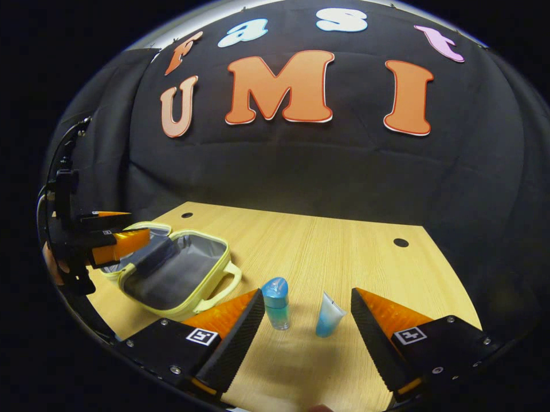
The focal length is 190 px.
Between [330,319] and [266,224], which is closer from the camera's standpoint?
[330,319]

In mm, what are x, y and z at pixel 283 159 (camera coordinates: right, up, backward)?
(25, 166, -568)

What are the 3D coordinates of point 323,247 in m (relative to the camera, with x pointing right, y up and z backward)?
(0.133, -0.132, -0.487)

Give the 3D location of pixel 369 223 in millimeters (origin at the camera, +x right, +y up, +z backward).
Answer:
(331, -69, -583)

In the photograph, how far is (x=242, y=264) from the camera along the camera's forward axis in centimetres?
44.3

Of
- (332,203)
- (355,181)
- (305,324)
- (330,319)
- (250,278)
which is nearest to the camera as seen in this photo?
(330,319)

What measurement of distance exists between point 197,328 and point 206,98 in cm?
71.5

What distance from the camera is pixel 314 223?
610mm

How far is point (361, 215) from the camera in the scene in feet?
1.92

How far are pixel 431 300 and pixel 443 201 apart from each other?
404 mm

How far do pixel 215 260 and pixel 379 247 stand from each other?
17.98 inches

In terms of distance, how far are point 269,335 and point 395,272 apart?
339 mm

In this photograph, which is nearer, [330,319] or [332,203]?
[330,319]

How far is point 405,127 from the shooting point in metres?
0.38

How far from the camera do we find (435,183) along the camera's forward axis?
1.378ft

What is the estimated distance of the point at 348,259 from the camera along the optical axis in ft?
1.41

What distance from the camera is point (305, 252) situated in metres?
0.47

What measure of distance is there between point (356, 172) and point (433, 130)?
0.30 m

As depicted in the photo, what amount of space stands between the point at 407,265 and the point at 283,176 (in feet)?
1.60

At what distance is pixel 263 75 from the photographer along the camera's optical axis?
0.43 metres

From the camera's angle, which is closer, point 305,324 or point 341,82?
point 305,324

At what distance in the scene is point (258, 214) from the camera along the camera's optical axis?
688mm

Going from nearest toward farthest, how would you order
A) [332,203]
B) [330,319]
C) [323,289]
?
[330,319] → [323,289] → [332,203]
